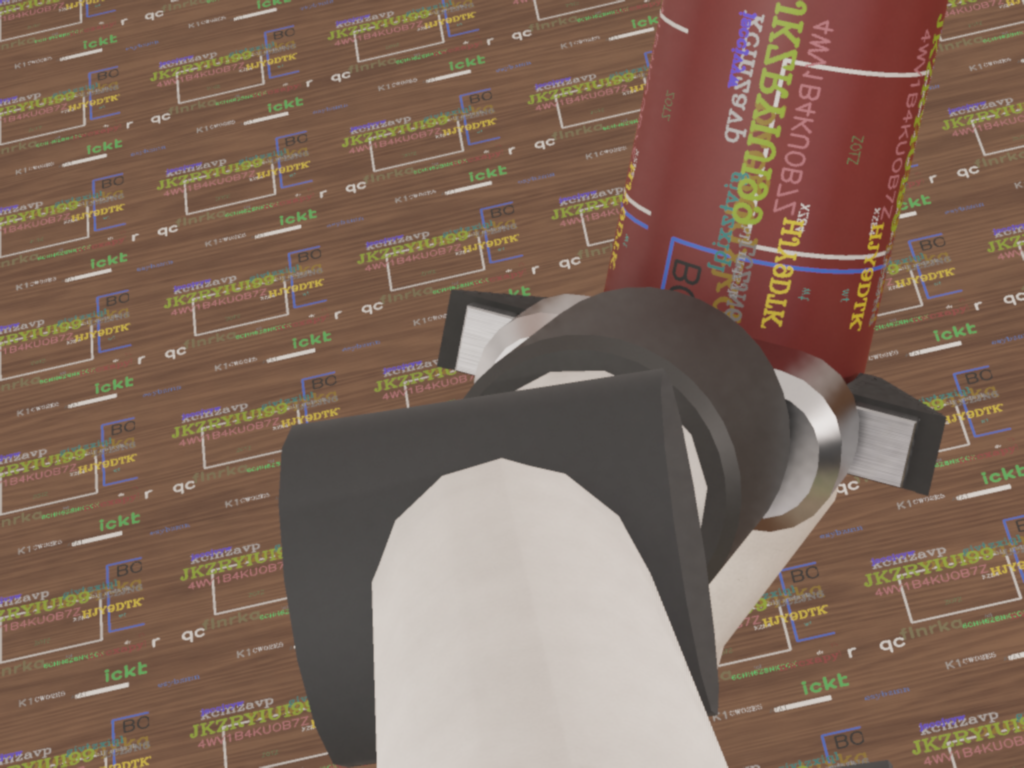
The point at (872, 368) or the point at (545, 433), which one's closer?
point at (545, 433)
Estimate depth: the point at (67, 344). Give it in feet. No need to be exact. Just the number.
10
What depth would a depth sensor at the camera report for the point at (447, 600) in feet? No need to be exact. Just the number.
2
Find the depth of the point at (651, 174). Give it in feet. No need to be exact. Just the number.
3
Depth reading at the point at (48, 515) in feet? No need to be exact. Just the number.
9
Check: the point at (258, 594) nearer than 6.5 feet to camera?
no
